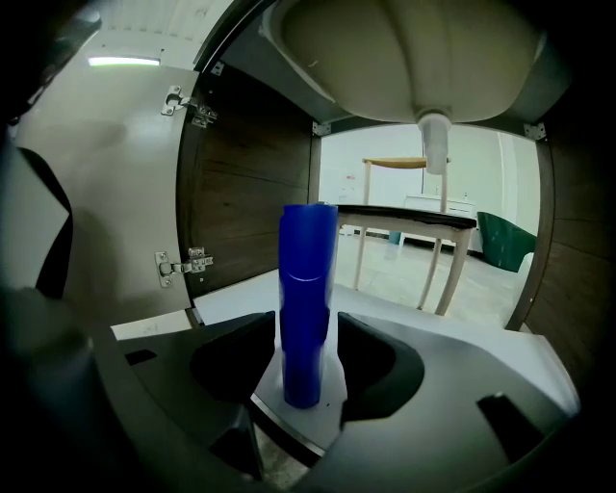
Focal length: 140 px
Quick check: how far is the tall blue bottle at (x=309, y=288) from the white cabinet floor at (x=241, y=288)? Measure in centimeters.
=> 27 cm
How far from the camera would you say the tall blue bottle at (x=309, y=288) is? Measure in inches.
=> 3 in
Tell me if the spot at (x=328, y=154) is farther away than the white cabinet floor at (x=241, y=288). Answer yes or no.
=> yes
